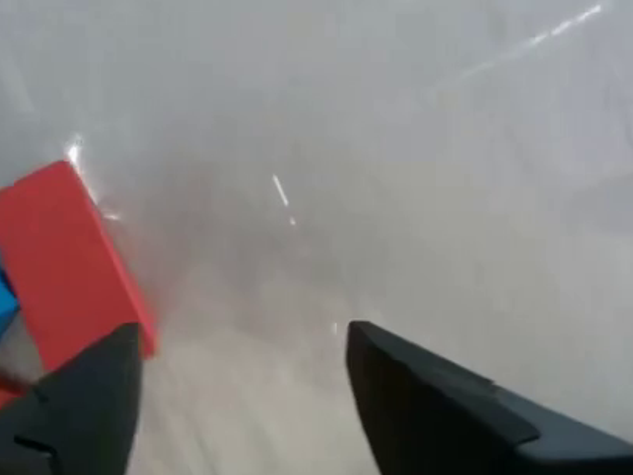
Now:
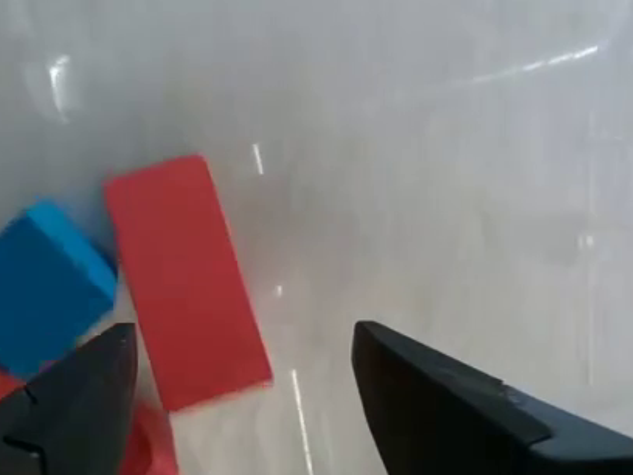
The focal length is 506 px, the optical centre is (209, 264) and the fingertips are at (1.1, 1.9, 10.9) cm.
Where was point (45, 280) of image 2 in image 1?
out of view
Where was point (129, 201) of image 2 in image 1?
[4, 214]
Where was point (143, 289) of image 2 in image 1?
[29, 292]
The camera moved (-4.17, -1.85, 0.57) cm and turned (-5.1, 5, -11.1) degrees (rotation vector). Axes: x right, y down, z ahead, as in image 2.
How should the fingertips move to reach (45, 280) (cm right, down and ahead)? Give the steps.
In image 1: out of view, so can't triangulate
Depth ≈ 11.2 cm
Right of the camera = (x - centre x) × depth / focal length = (45 - 209) × 11.2 / 506 = -3.6 cm
Down from the camera = (y - centre y) × depth / focal length = (280 - 264) × 11.2 / 506 = 0.4 cm
Offset = (right, down, depth) - fingertips = (-3.6, 0.4, 11.2) - (1.1, 1.9, 10.9) = (-4.7, -1.5, 0.3) cm
If I closed now, would that point be between the fingertips? maybe
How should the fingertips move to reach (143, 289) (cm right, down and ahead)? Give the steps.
In image 1: (29, 292)
Lens distortion: small
Without the rotation = (29, 292) rotated by (5.1, -5, 11.1) degrees = (-20, 206)
Parallax in x = -20 - 143 = -163 px
Pixels from centre = -20 - 209 = -229 px
Depth = (focal length × move right - pixels from centre × move ahead) / parallax = (506 × (-4.17) - (-229) × 0.57) / (-163) = (-2110.02 - (-130.53)) / (-163) = -1979.49 / (-163) = 12.1 cm
Right of the camera = (x - centre x) × depth / focal length = (143 - 209) × 12.1 / 506 = -1.6 cm
Down from the camera = (y - centre y) × depth / focal length = (289 - 264) × 12.1 / 506 = 0.6 cm
Offset = (right, down, depth) - fingertips = (-1.6, 0.6, 12.1) - (1.1, 1.9, 10.9) = (-2.7, -1.3, 1.2) cm
If I closed now, would that point be between the fingertips? no
